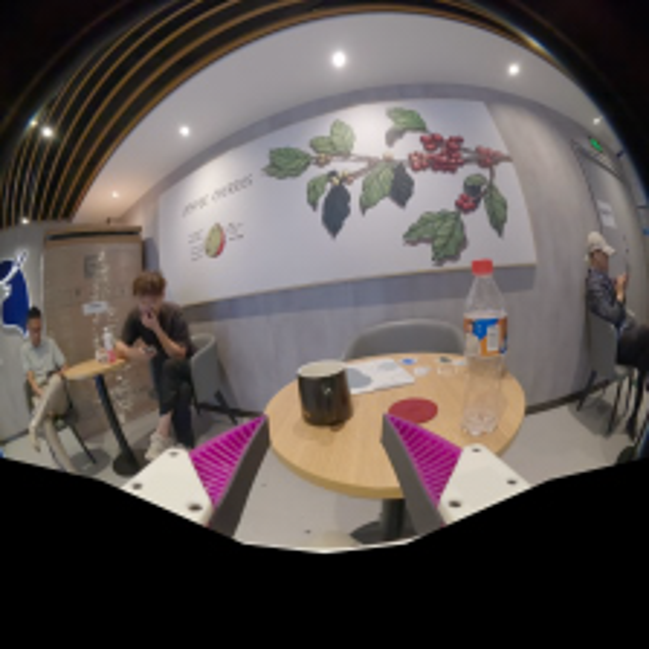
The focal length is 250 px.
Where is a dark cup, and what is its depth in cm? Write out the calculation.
Location: (323, 395)
Opposite edges: (299, 392), (349, 392)
Span in pixels = 349 - 299 = 50 px
True span ~ 8.6 cm
Distance = focal length * true span / span in pixels = 250 * 8.6 / 50 = 43.0 cm
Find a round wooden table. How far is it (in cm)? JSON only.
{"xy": [325, 441], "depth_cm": 38.0}
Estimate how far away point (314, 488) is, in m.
1.215
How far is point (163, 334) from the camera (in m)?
1.360
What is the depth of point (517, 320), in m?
1.268
